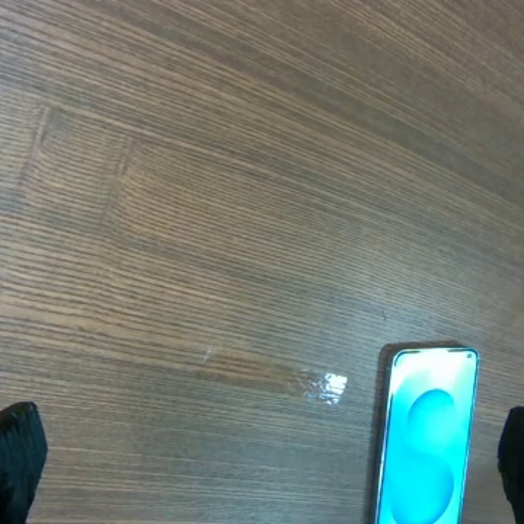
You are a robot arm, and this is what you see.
(1) What lateral offset separates the phone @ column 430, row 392 from the gripper's fingertips? Use a full sentence.
Solution: Measured left/right from the fingertips, the phone sits 0.095 metres to the right.
(2) How much reach is still needed along the approach axis to get level with the phone? Use a full sentence.
Solution: The axial distance from the jaws to the phone is 0.161 metres.
